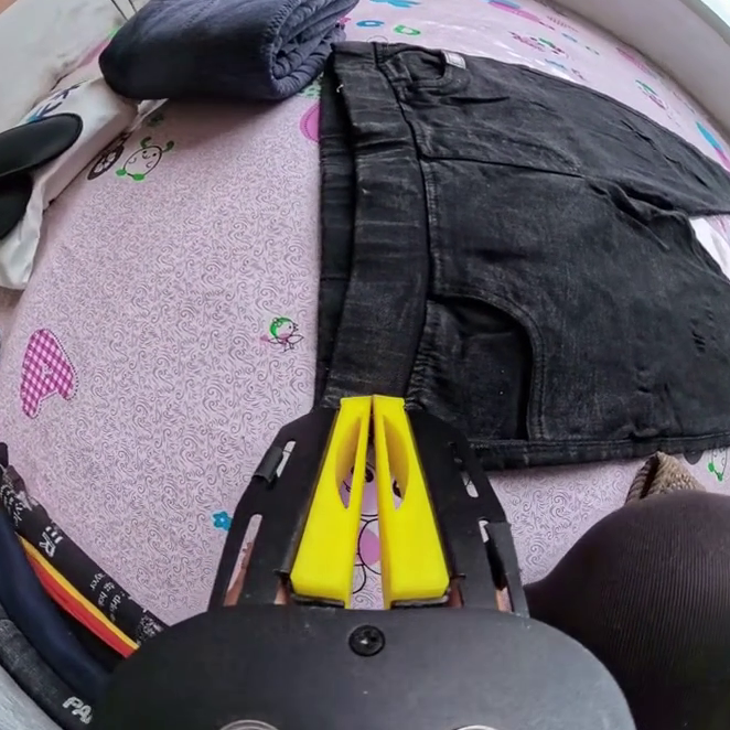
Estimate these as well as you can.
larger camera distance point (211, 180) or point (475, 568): point (211, 180)
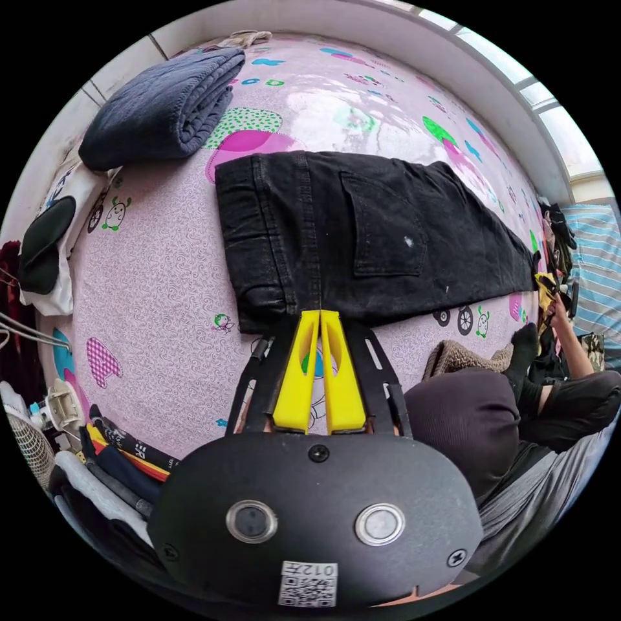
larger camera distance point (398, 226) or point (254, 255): point (398, 226)
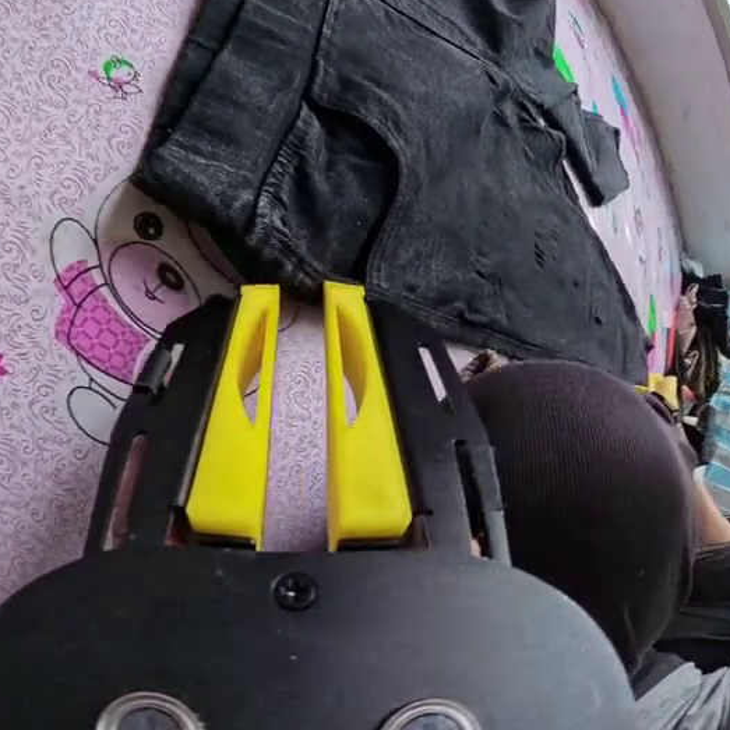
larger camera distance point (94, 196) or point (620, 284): point (620, 284)
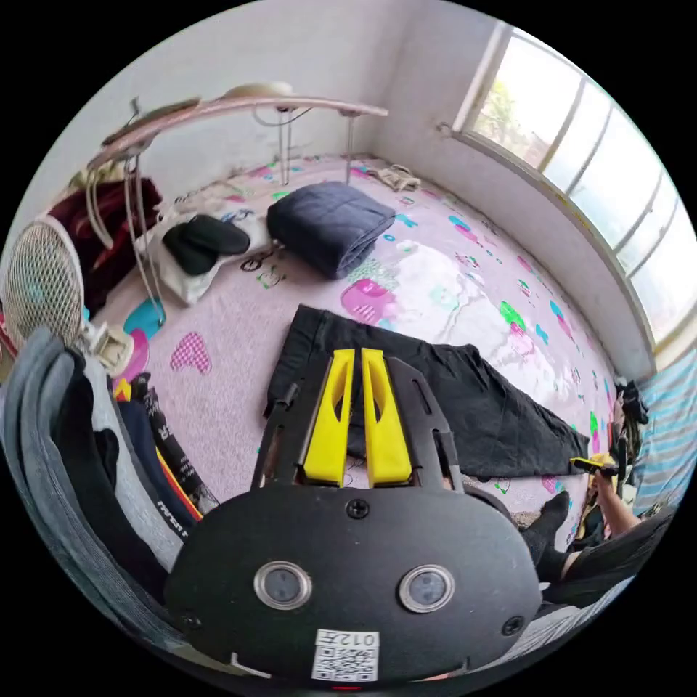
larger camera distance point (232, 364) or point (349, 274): point (349, 274)
